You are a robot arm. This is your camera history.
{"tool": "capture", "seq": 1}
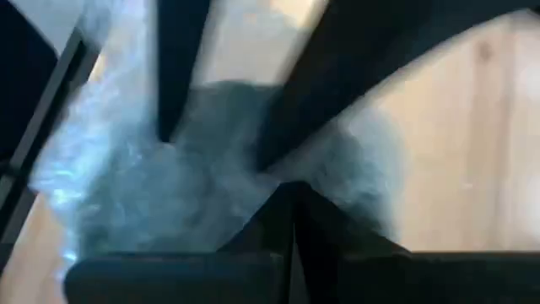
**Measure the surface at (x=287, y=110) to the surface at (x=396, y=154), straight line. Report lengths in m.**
0.155

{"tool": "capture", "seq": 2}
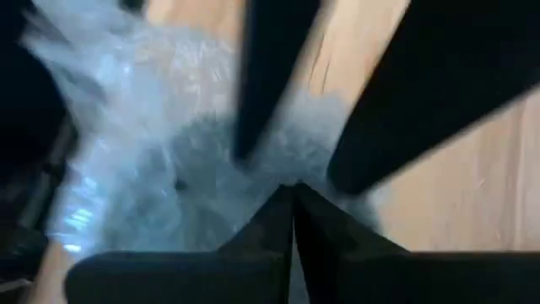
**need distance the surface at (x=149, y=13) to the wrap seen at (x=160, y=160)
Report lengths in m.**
0.115

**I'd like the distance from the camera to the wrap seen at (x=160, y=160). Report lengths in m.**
0.187

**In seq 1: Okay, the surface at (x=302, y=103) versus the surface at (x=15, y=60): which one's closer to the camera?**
surface at (x=302, y=103)

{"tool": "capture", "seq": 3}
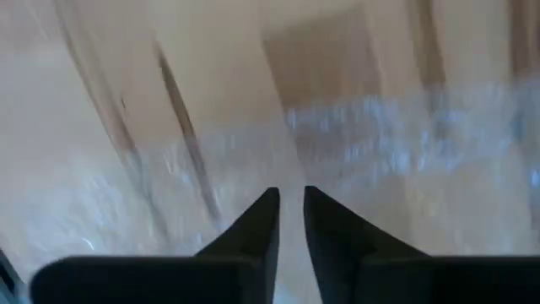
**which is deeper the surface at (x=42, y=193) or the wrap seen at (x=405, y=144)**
surface at (x=42, y=193)

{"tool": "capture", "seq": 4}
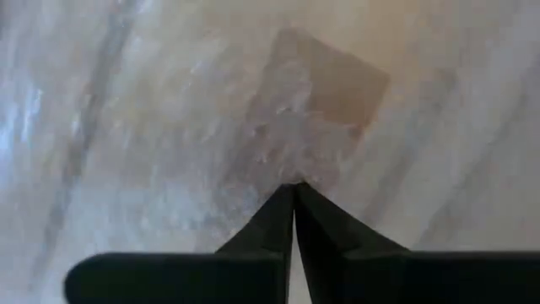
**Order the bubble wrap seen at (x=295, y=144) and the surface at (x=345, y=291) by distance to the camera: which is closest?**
surface at (x=345, y=291)

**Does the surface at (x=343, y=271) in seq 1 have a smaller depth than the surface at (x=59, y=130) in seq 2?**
Yes

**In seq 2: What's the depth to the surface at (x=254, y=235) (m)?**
0.065

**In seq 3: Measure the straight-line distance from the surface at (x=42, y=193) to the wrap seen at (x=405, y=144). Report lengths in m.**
0.187

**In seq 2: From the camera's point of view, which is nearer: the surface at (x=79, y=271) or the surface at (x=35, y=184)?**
surface at (x=79, y=271)

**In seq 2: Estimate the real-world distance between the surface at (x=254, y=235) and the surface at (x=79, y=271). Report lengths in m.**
0.037

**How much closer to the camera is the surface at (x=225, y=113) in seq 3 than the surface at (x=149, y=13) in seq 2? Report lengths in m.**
0.082

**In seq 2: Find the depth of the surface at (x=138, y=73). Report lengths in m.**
0.197

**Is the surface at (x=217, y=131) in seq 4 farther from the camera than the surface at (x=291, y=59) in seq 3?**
No

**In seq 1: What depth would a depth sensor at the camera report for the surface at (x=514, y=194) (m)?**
0.208

